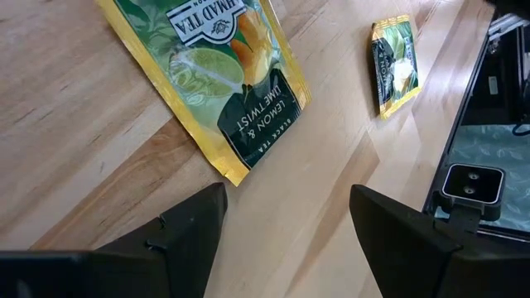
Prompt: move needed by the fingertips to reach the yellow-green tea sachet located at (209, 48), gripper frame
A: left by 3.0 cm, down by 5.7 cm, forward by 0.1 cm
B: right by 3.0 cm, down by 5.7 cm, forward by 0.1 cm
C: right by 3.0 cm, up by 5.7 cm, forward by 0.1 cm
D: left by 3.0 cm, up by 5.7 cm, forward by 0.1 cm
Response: D: left by 3.0 cm, up by 5.7 cm, forward by 0.1 cm

